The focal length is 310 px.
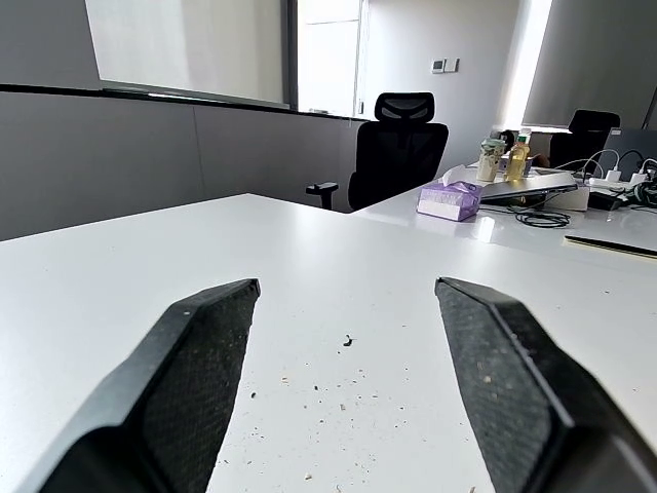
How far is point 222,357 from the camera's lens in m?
0.075

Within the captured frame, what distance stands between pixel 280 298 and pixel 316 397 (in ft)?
0.428

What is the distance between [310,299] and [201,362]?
24.9 cm

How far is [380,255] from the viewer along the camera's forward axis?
1.434 feet

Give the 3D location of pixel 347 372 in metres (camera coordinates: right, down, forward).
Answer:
(0.005, 0.077, 0.226)

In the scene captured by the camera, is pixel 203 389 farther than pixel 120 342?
No

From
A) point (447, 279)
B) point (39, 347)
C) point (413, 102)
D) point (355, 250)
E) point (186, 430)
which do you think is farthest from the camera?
point (413, 102)

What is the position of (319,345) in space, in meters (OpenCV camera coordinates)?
(-0.016, 0.064, 0.251)

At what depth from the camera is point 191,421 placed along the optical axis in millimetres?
61

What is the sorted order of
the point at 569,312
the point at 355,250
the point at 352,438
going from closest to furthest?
the point at 352,438
the point at 569,312
the point at 355,250

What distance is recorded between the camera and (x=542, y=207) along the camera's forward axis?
79.4 cm

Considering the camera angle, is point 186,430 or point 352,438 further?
point 352,438

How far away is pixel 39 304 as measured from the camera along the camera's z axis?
0.278 meters

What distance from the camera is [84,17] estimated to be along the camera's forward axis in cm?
82.9

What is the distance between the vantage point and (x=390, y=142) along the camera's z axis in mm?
1639

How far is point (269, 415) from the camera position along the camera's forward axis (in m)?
0.189

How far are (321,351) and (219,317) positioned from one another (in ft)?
0.589

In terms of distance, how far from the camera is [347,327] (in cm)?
27.6

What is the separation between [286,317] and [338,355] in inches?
2.63

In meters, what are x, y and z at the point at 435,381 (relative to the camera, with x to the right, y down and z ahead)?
(0.069, 0.082, 0.224)

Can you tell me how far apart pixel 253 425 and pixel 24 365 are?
0.559 ft

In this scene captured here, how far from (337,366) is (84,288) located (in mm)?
269
